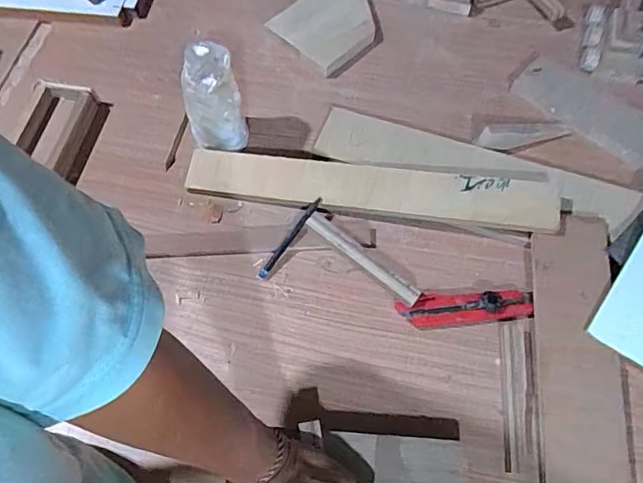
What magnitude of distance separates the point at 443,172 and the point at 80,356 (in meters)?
0.426

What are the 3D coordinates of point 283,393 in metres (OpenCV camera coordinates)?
(-0.037, 0.147, 0.457)

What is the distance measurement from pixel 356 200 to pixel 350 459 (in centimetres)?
26.1

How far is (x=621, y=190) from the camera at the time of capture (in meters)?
0.531

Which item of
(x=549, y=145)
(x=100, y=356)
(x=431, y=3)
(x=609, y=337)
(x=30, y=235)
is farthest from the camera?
(x=431, y=3)

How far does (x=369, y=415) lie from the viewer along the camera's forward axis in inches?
17.56

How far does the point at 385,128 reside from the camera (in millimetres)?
585

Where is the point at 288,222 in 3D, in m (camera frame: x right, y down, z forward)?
(-0.037, -0.020, 0.540)

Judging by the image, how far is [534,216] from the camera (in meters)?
0.504

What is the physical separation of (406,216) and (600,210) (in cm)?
20.0

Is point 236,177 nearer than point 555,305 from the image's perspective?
No

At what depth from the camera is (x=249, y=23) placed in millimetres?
669

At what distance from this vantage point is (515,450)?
43.1cm

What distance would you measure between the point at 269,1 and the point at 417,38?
0.207m

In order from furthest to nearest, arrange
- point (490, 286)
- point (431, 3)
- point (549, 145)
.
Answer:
point (431, 3)
point (549, 145)
point (490, 286)

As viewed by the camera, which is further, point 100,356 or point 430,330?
point 430,330

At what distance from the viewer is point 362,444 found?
0.415m

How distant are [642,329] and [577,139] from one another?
9.31 inches

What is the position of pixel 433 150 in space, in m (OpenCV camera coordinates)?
(0.126, -0.101, 0.564)

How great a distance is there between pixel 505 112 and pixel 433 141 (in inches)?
3.83

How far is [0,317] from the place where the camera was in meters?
0.169

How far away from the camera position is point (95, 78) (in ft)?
2.081

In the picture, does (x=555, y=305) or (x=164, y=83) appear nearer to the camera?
(x=555, y=305)
